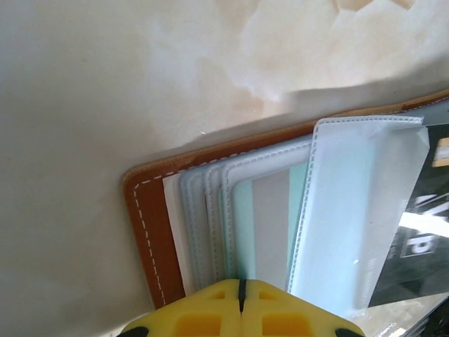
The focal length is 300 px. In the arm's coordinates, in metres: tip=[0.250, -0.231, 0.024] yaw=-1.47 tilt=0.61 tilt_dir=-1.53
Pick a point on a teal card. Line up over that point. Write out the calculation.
Teal card: at (243, 229)
Spot straight below the gripper: (222, 273)
Error right in the picture: about 0.002 m
Error up in the picture: about 0.023 m
Picture right, in the arm's axes = (cos(yaw), sin(yaw)) = (cos(-1.47), sin(-1.47)) = (0.101, -0.995)
Picture up, in the arm's axes = (-sin(yaw), cos(yaw)) = (0.995, 0.101)
Move = error right * picture right + error up * picture up = 0.002 * (0.101, -0.995) + 0.023 * (0.995, 0.101) = (0.023, 0.000) m
New position = tip + move = (0.250, -0.231) + (0.023, 0.000) = (0.273, -0.231) m
Length of the move = sqrt(0.023^2 + 0.000^2) = 0.023 m
Lined up already (within 0.02 m)? 0.023 >= 0.02, so no
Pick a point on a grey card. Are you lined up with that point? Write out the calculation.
Grey card: at (269, 221)
Spot straight below the gripper: (222, 273)
Error right in the picture: about 0.011 m
Error up in the picture: about 0.022 m
Picture right, in the arm's axes = (cos(yaw), sin(yaw)) = (cos(-1.47), sin(-1.47)) = (0.101, -0.995)
Picture up, in the arm's axes = (-sin(yaw), cos(yaw)) = (0.995, 0.101)
Move = error right * picture right + error up * picture up = 0.011 * (0.101, -0.995) + 0.022 * (0.995, 0.101) = (0.023, -0.009) m
New position = tip + move = (0.250, -0.231) + (0.023, -0.009) = (0.273, -0.240) m
Length of the move = sqrt(0.023^2 + (-0.009)^2) = 0.025 m
Lined up (within 0.02 m)? 0.025 >= 0.02, so no
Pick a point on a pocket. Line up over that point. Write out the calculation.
Pocket: at (351, 213)
Spot straight below the gripper: (222, 273)
Error right in the picture: about 0.047 m
Error up in the picture: about 0.015 m
Picture right, in the arm's axes = (cos(yaw), sin(yaw)) = (cos(-1.47), sin(-1.47)) = (0.101, -0.995)
Picture up, in the arm's axes = (-sin(yaw), cos(yaw)) = (0.995, 0.101)
Move = error right * picture right + error up * picture up = 0.047 * (0.101, -0.995) + 0.015 * (0.995, 0.101) = (0.020, -0.045) m
New position = tip + move = (0.250, -0.231) + (0.020, -0.045) = (0.270, -0.276) m
Length of the move = sqrt(0.020^2 + (-0.045)^2) = 0.049 m
Lined up already (within 0.02 m)? 0.049 >= 0.02, so no
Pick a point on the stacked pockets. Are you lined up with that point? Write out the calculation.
Stacked pockets: at (214, 221)
Spot straight below the gripper: (222, 273)
Error right in the picture: about -0.006 m
Error up in the picture: about 0.028 m
Picture right, in the arm's axes = (cos(yaw), sin(yaw)) = (cos(-1.47), sin(-1.47)) = (0.101, -0.995)
Picture up, in the arm's axes = (-sin(yaw), cos(yaw)) = (0.995, 0.101)
Move = error right * picture right + error up * picture up = -0.006 * (0.101, -0.995) + 0.028 * (0.995, 0.101) = (0.027, 0.009) m
New position = tip + move = (0.250, -0.231) + (0.027, 0.009) = (0.277, -0.222) m
Length of the move = sqrt(0.027^2 + 0.009^2) = 0.028 m
Lined up (within 0.02 m)? 0.028 >= 0.02, so no
